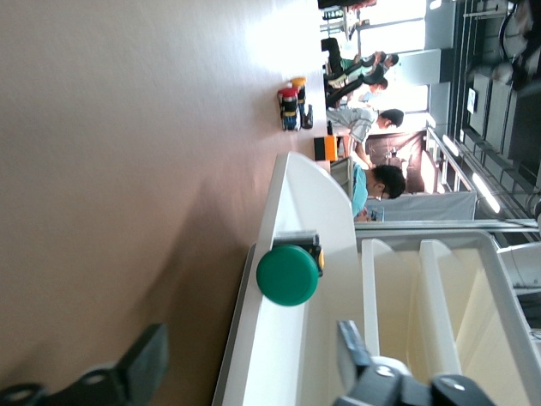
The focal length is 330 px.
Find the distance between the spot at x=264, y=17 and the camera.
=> It's about 55.9 centimeters away.
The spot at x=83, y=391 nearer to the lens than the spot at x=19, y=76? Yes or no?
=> yes
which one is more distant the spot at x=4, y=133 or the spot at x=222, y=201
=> It would be the spot at x=222, y=201.
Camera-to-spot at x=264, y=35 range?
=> Depth: 55.3 centimeters.
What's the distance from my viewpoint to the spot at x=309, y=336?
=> Around 35.0 centimeters.
